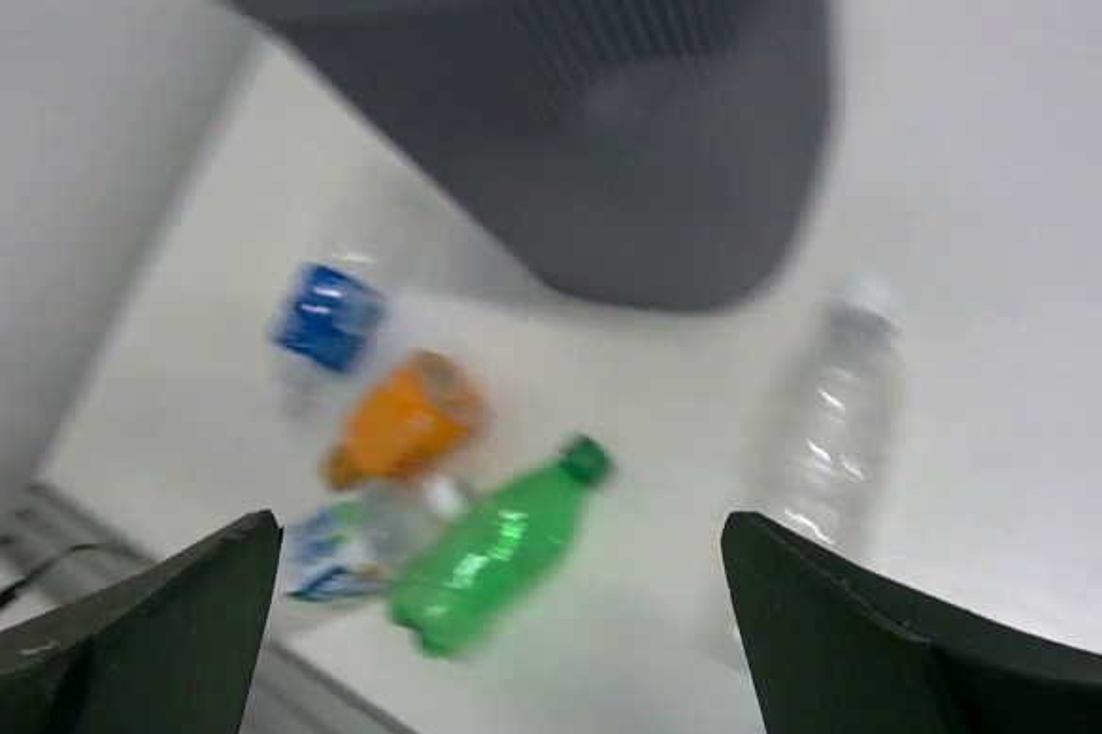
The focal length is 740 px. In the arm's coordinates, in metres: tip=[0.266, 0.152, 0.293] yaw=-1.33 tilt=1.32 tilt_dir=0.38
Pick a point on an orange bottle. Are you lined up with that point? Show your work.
Orange bottle: pixel (425, 408)
Going straight down, the gripper lands at: (770, 672)
Error right in the image ≈ -0.170 m
Error up in the image ≈ 0.159 m
Image right, in the arm's axes = (cos(yaw), sin(yaw)) = (cos(-1.33), sin(-1.33)) = (0.238, -0.971)
Image up, in the arm's axes = (-sin(yaw), cos(yaw)) = (0.971, 0.238)
Move = error right · image right + error up · image up = -0.170 · (0.238, -0.971) + 0.159 · (0.971, 0.238) = (0.114, 0.203) m
New position = tip + move = (0.266, 0.152) + (0.114, 0.203) = (0.380, 0.355) m
Distance to move = √(0.114² + 0.203²) = 0.233 m
Lined up (within 0.02 m)? 0.233 ≥ 0.02, so no
